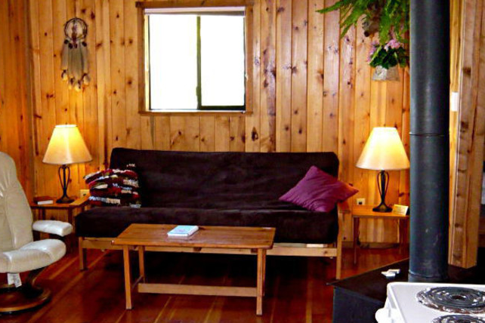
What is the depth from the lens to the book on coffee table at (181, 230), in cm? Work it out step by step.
Opposite edges: (168, 231), (197, 231)
True size across the view: about 18.1 cm
Size in the image = 197 - 168 = 29 px
Focal length: about 720 px
Distance = focal length * true size / size in the image = 720 * 18.1 / 29 = 449.4 cm
